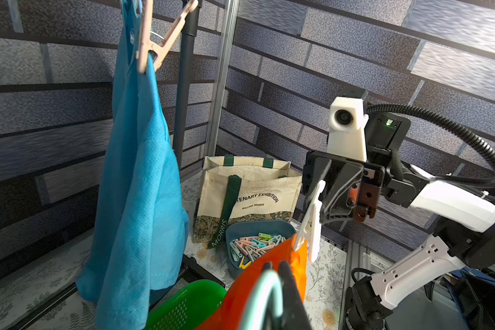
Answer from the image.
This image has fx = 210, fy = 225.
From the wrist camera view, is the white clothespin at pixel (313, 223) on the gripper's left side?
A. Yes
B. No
B
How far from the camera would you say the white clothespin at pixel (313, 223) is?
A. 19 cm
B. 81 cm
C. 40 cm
A
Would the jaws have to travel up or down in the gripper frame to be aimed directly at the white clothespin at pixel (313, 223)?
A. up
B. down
B
